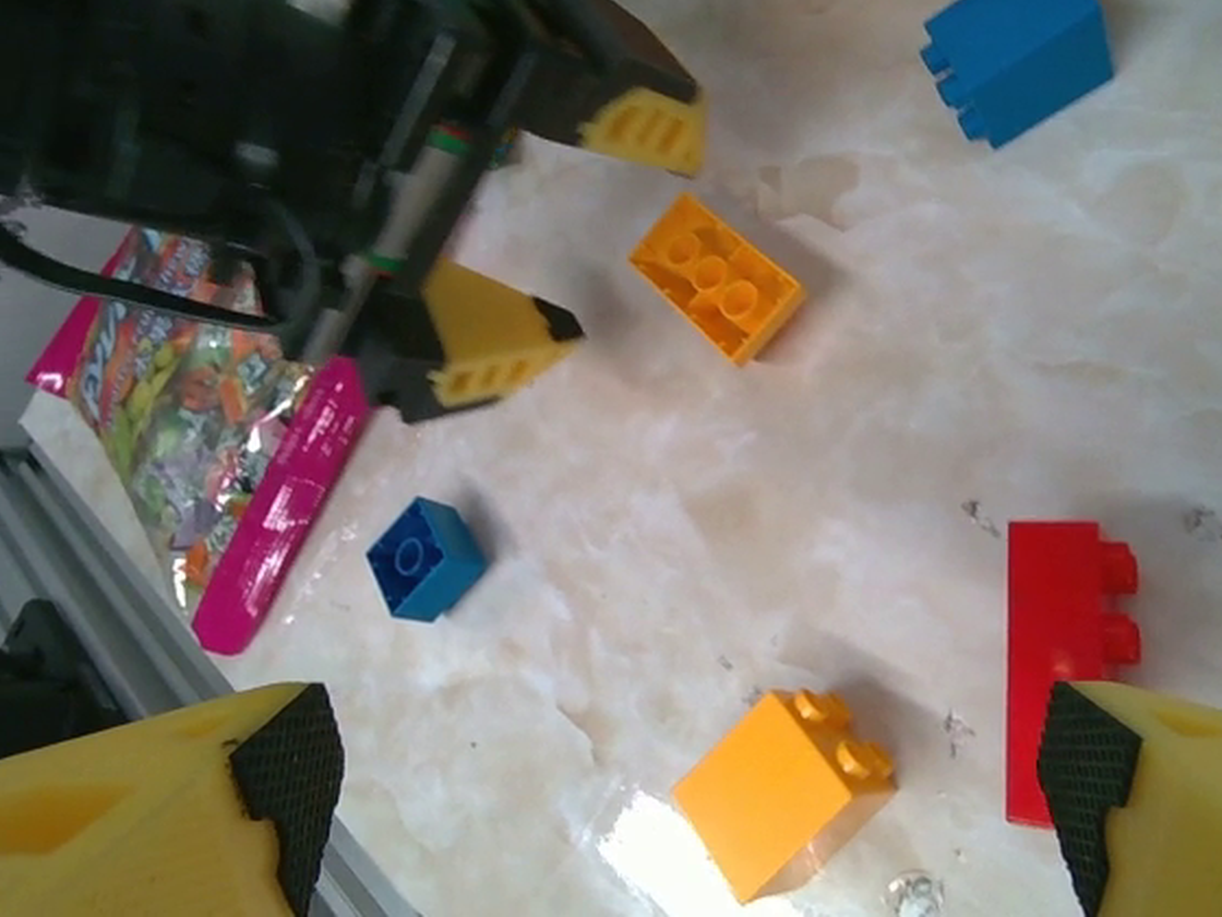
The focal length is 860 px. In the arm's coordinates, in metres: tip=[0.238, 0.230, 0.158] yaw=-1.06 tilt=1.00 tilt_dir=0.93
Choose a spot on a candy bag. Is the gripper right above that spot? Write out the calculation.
Candy bag: at (219, 435)
Where the gripper would land: (1010, 758)
Offset right in the image ~ -0.311 m
Offset up in the image ~ 0.139 m
Image right, in the arm's axes = (cos(yaw), sin(yaw)) = (cos(-1.06), sin(-1.06)) = (0.489, -0.872)
Image up, in the arm's axes = (-sin(yaw), cos(yaw)) = (0.872, 0.489)
Move = offset right * image right + offset up * image up = -0.311 * (0.489, -0.872) + 0.139 * (0.872, 0.489) = (-0.031, 0.339) m
Target = tip + move = (0.238, 0.230) + (-0.031, 0.339) = (0.207, 0.569) m
Length of the move = sqrt((-0.031)**2 + 0.339**2) = 0.340 m
Lined up (within 0.02 m)? 0.340 >= 0.02, so no
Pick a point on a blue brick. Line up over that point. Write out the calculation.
Blue brick: at (1020, 49)
Where the gripper would land: (1010, 758)
Offset right in the image ~ 0.039 m
Offset up in the image ~ 0.179 m
Image right, in the arm's axes = (cos(yaw), sin(yaw)) = (cos(-1.06), sin(-1.06)) = (0.489, -0.872)
Image up, in the arm's axes = (-sin(yaw), cos(yaw)) = (0.872, 0.489)
Move = offset right * image right + offset up * image up = 0.039 * (0.489, -0.872) + 0.179 * (0.872, 0.489) = (0.175, 0.054) m
Target = tip + move = (0.238, 0.230) + (0.175, 0.054) = (0.413, 0.284) m
Length of the move = sqrt(0.175**2 + 0.054**2) = 0.183 m
Lined up already (within 0.02 m)? 0.183 >= 0.02, so no
